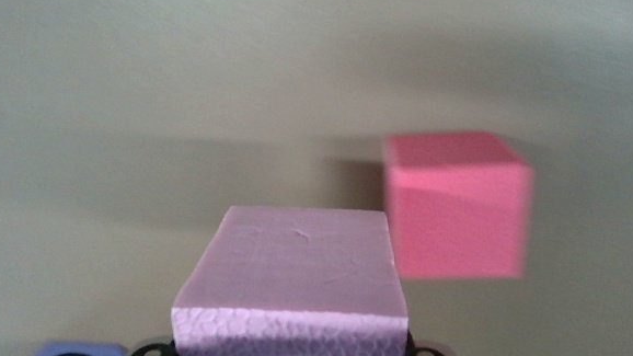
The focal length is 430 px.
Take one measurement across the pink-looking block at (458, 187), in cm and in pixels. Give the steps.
Real size ≈ 7.8 cm
Opposite edges: (458, 133), (460, 276)
Apparent size = sqrt((460 - 458)^2 + (276 - 133)^2) = 143 px
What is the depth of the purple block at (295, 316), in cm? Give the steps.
Real size ≈ 6.1 cm
Opposite edges: (172, 316), (406, 316)
Apparent size = 406 - 172 = 234 px
Depth = focal length * real size / apparent size = 430 * 6.1 / 234 = 11.2 cm
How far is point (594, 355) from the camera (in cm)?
29.3
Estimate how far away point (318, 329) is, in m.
0.109
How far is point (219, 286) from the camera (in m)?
0.117
